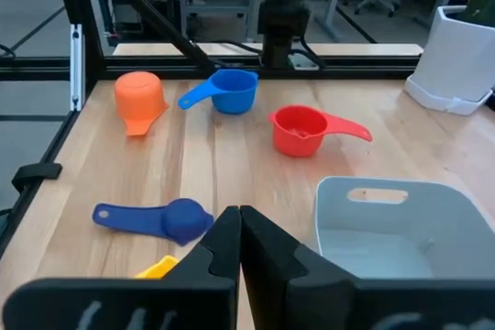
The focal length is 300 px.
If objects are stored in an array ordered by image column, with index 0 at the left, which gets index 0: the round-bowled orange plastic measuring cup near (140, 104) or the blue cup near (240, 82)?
the round-bowled orange plastic measuring cup
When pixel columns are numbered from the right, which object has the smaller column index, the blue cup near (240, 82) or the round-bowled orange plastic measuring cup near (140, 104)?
the blue cup
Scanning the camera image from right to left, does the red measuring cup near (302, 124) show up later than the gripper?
no
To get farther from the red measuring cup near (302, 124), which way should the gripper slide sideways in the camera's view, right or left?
left
